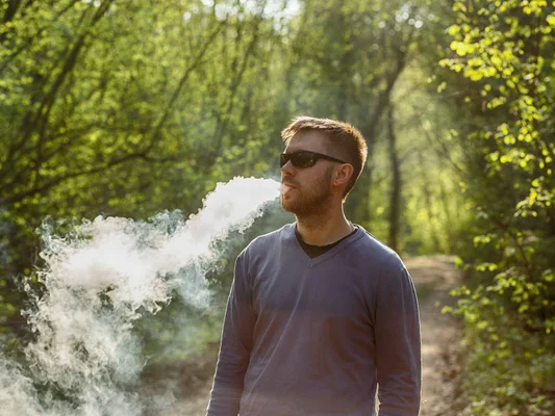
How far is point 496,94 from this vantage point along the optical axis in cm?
977

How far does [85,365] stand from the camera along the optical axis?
19.8 feet

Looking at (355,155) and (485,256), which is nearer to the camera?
(355,155)

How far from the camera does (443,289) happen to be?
846 inches

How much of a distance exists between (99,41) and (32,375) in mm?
6268

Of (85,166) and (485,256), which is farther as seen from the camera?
(485,256)

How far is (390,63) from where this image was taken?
27495 millimetres

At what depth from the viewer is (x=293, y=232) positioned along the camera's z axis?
289 cm

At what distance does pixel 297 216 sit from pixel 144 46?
9.69 meters

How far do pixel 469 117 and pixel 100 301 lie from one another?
7895 mm

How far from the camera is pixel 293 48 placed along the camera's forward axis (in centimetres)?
1878

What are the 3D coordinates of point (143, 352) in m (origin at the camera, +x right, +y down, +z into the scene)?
(-1.82, 1.95, 8.82)

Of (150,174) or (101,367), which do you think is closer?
(101,367)

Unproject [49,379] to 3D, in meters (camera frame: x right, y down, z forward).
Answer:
(-2.08, 1.56, 5.96)

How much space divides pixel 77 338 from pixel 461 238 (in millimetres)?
25528

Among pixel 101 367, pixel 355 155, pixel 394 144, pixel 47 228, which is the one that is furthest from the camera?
pixel 394 144

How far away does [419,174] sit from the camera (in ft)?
158

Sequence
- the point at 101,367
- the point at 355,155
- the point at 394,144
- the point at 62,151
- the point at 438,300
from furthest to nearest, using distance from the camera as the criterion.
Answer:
the point at 394,144
the point at 438,300
the point at 62,151
the point at 101,367
the point at 355,155

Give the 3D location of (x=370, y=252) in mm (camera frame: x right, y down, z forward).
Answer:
(383, 183, 2672)

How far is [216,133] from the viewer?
1209 centimetres

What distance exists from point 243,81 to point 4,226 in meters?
6.35

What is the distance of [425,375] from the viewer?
11391 millimetres

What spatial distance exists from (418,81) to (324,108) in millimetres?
3690
